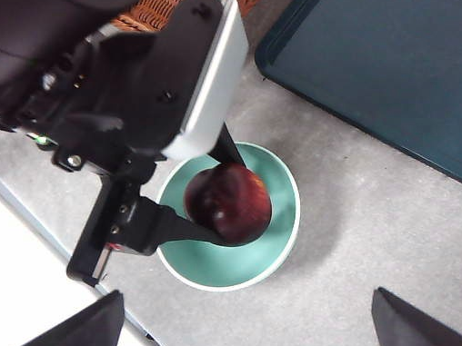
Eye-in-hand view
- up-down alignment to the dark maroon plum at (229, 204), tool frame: Down 0.021 m.
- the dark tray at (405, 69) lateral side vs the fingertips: Right.
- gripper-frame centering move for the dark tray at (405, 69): Right 0.137 m, up 0.052 m.
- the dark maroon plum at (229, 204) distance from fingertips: 0.137 m.
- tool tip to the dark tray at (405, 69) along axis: 0.275 m.
